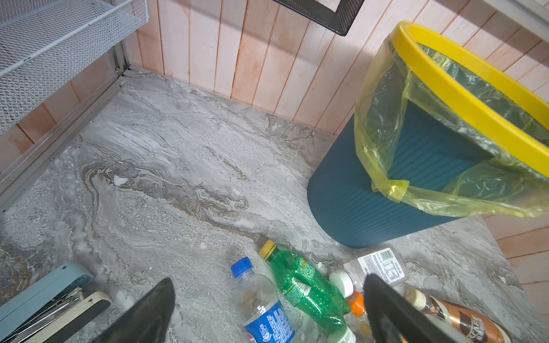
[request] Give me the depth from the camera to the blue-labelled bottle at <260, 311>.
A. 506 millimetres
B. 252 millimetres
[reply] B.
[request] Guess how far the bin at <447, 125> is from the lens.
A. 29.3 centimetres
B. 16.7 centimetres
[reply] B.
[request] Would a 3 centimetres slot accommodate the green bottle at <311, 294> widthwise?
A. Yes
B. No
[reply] B.
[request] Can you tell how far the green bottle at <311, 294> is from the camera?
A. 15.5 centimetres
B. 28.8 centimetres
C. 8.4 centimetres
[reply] B.
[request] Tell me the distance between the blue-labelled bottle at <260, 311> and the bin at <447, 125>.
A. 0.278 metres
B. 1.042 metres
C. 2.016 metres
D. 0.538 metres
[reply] A.
